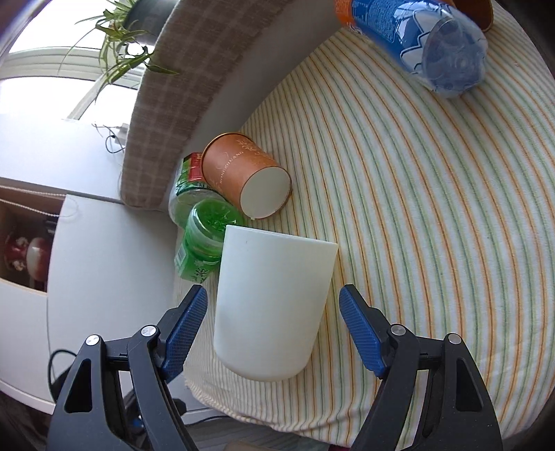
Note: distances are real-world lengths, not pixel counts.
[request] How far from pixel x=292, y=390 is pixel x=169, y=174? A rough figure will do.
[reply] 48 centimeters
[request] What's the straight distance from pixel x=268, y=180 over to pixel x=124, y=237? A rough figure will do.
[reply] 53 centimeters
[request] At what distance from the camera does pixel x=305, y=319 appear? A rough figure will do.
[reply] 11 centimeters
[request] distance from pixel x=305, y=319 to pixel x=250, y=78? A rough figure will do.
[reply] 33 centimeters
[request] Pixel x=169, y=174 is further than pixel x=250, y=78 by how much? A rough figure will do.
[reply] 18 centimeters
[request] Which of pixel x=124, y=237 and pixel x=292, y=390 is the camera farther from?
[reply] pixel x=124, y=237
